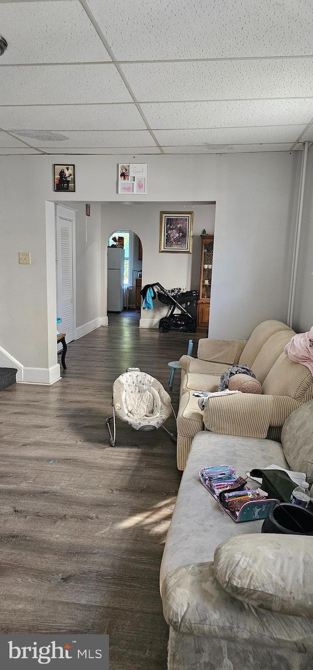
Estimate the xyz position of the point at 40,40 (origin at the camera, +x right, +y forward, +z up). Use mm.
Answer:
(-562, 1989, 1425)

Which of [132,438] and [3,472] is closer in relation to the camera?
[3,472]

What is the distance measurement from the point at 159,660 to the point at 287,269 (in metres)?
3.47

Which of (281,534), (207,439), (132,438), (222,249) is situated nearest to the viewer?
(281,534)

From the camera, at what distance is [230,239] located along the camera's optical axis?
419cm

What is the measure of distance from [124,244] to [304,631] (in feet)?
38.8

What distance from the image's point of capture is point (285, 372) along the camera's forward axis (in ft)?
9.07

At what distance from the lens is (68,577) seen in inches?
75.2

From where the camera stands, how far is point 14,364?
4.88 meters

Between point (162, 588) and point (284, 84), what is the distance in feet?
8.59

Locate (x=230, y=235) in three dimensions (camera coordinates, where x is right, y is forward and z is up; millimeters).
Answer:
(749, 4184, 1011)

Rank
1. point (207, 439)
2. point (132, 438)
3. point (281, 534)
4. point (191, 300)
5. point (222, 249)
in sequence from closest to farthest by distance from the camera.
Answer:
1. point (281, 534)
2. point (207, 439)
3. point (132, 438)
4. point (222, 249)
5. point (191, 300)

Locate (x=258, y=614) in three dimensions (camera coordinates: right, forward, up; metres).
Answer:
(0.28, 1.12, -0.76)

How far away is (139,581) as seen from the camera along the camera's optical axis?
1896mm

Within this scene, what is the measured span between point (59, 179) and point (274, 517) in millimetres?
3961

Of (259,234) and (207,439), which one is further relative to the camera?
(259,234)

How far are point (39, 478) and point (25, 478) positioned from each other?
0.10m

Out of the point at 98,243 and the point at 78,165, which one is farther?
the point at 98,243

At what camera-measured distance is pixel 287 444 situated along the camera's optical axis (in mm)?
2316

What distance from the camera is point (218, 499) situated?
6.05 ft

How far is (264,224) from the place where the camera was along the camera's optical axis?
13.5 ft

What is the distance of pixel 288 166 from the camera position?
13.0 feet

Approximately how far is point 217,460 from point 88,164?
3.35 metres
